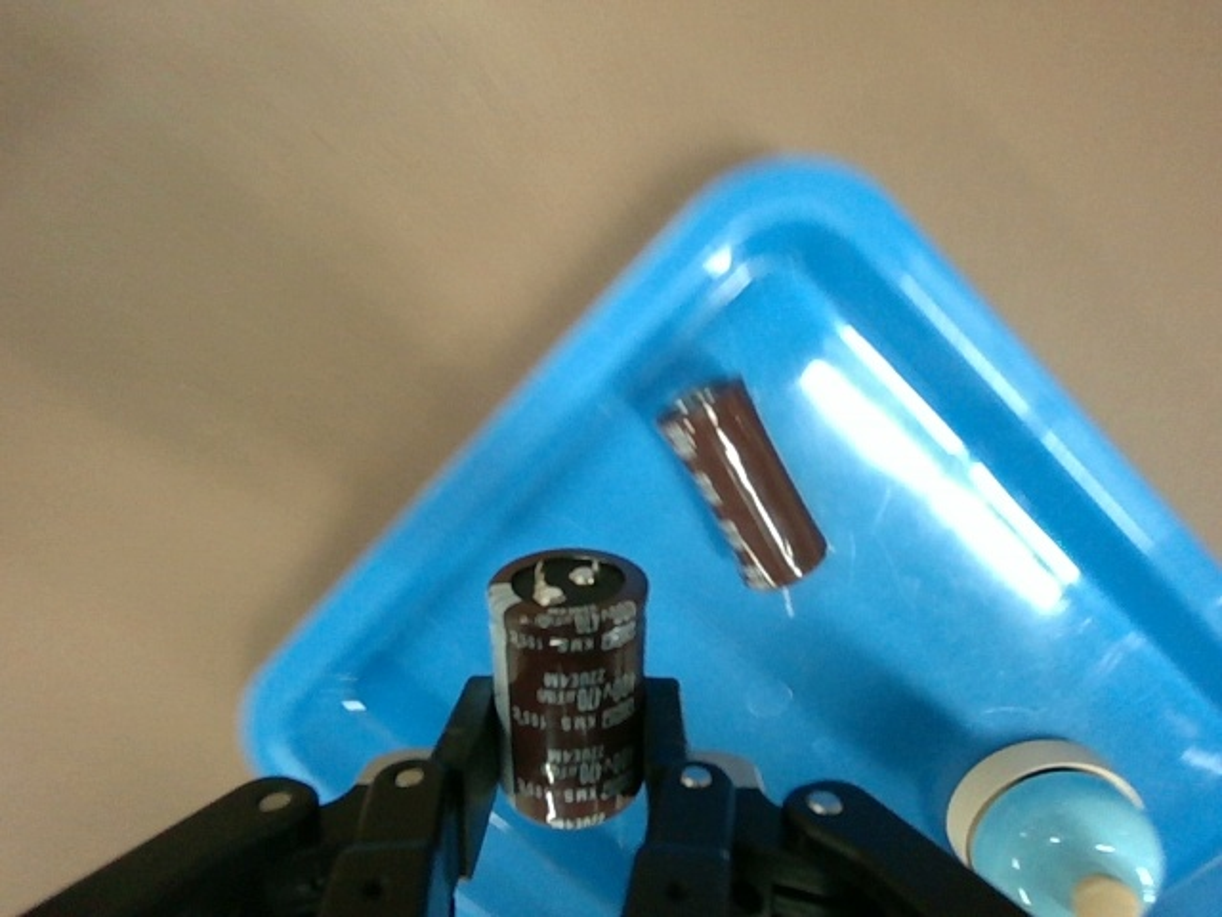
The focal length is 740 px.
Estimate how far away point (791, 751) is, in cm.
26.5
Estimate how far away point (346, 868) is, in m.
0.089
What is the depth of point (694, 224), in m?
0.190
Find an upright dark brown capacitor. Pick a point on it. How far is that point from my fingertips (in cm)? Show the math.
Where the fingertips would meet: pixel (570, 746), depth ≈ 16.4 cm
Upright dark brown capacitor: pixel (568, 650), depth ≈ 12.7 cm
Forward = object depth − fingertip depth = 12.7 − 16.4 = -3.7 cm
Right of the fingertips ≈ 0.2 cm
Down from the fingertips ≈ -3.1 cm
Straight-line distance = √(forward² + right² + down²) = √((-3.7)² + 0.2² + (-3.1)²) = 4.8 cm
